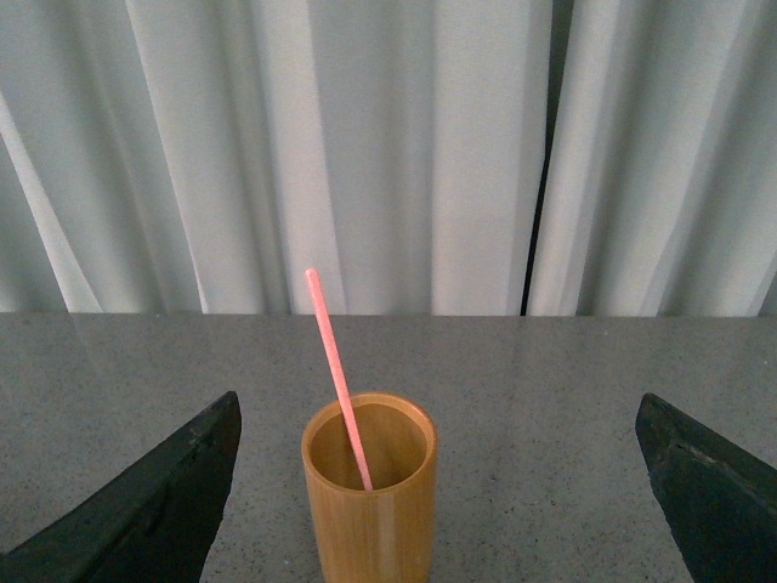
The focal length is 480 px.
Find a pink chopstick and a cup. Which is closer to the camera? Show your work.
Pink chopstick: at (313, 284), depth ~ 30.5 cm
Cup: at (373, 535), depth ~ 27.1 cm
Compare the depths: 27.1 < 30.5
Answer: cup
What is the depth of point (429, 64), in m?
0.53
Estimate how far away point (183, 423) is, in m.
0.48
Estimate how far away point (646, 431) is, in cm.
9.6
